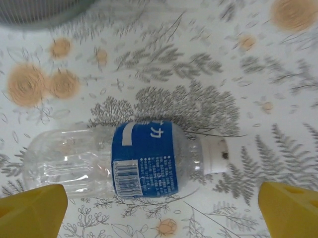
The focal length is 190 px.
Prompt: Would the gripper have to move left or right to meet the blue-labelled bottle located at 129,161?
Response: Left, that's it.

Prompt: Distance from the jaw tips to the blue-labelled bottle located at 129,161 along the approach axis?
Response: I'd say 4.4 cm.

